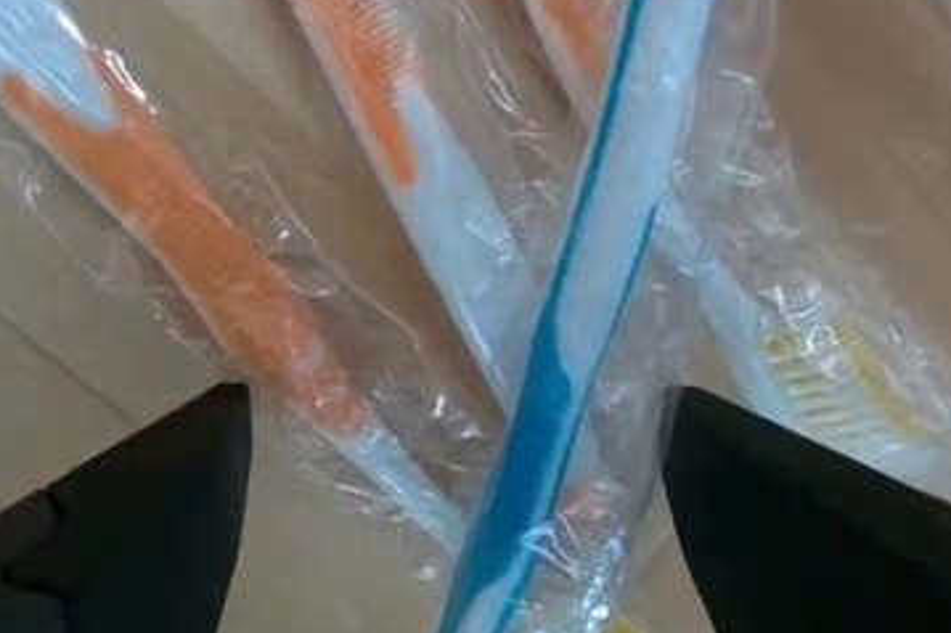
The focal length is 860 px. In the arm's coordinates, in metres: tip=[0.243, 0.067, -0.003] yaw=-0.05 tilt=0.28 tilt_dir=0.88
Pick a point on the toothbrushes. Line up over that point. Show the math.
Toothbrushes: pixel (592, 297)
Where the gripper would land: (438, 394)
Error right in the image: about 0.013 m
Error up in the image: about 0.017 m
Image right, in the arm's axes = (cos(yaw), sin(yaw)) = (cos(-0.05), sin(-0.05)) = (0.999, -0.050)
Image up, in the arm's axes = (-sin(yaw), cos(yaw)) = (0.050, 0.999)
Move = error right * image right + error up * image up = 0.013 * (0.999, -0.050) + 0.017 * (0.050, 0.999) = (0.014, 0.016) m
Target = tip + move = (0.243, 0.067) + (0.014, 0.016) = (0.257, 0.083) m
Length of the move = sqrt(0.014^2 + 0.016^2) = 0.021 m
Lined up already (within 0.02 m)? 0.021 >= 0.02, so no
